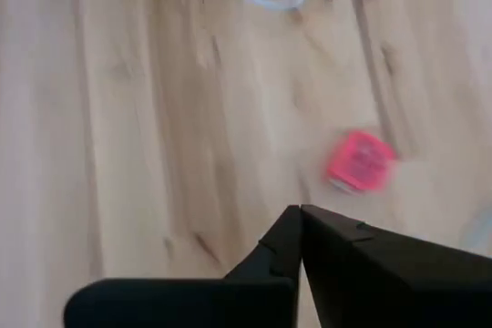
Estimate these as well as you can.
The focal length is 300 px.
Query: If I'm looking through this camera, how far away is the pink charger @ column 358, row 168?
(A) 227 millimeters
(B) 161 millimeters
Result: A
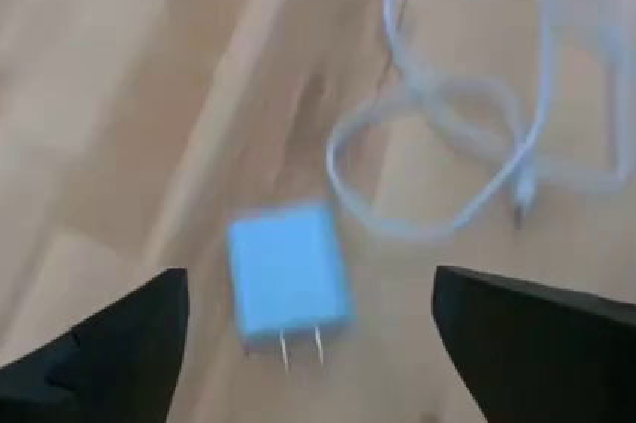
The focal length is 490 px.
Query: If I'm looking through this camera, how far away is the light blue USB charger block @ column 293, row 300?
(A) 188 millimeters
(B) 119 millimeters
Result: A
